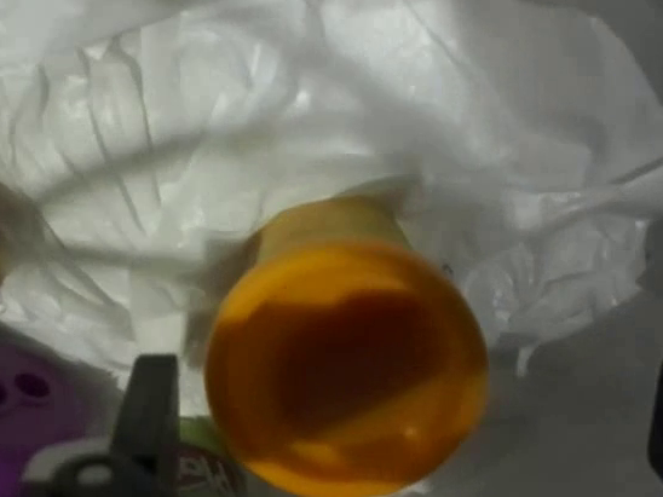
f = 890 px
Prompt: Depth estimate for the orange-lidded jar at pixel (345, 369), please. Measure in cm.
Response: approx. 16.1 cm

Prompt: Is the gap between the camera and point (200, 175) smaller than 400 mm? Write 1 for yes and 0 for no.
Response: 1

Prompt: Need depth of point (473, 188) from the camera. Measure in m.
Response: approx. 0.198 m

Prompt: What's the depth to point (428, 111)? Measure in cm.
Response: approx. 19.1 cm

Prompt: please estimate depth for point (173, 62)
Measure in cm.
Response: approx. 18.4 cm

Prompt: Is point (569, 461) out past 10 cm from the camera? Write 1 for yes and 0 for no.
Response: 1

